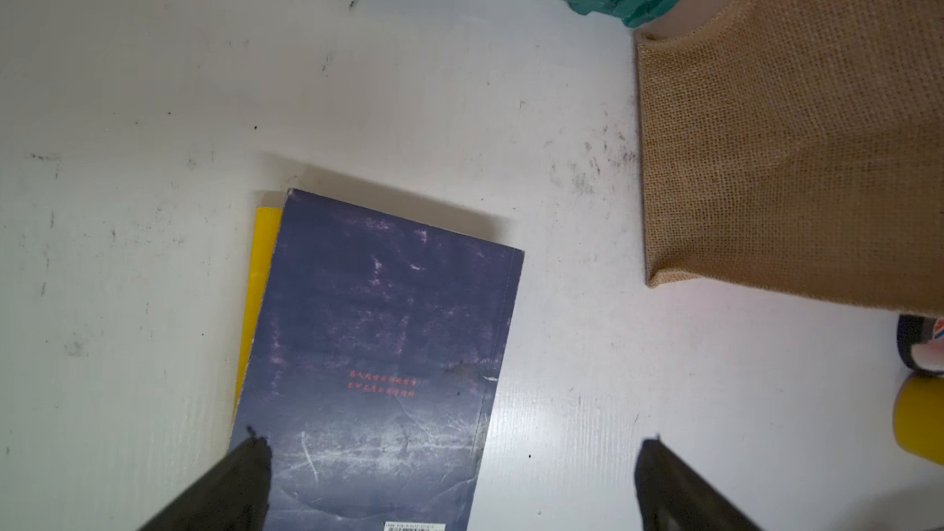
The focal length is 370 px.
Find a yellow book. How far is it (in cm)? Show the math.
Pixel: (264, 275)
Opposite edges: (233, 410), (269, 208)
Size in pixels = √((269 - 233)² + (410 - 208)²) = 205 px
Physical size ≈ 11.5 cm
Distance = focal length · physical size / size in pixels = 370 · 11.5 / 205 = 20.8 cm
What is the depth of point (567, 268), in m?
0.283
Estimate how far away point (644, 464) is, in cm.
9.0
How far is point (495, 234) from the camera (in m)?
0.264
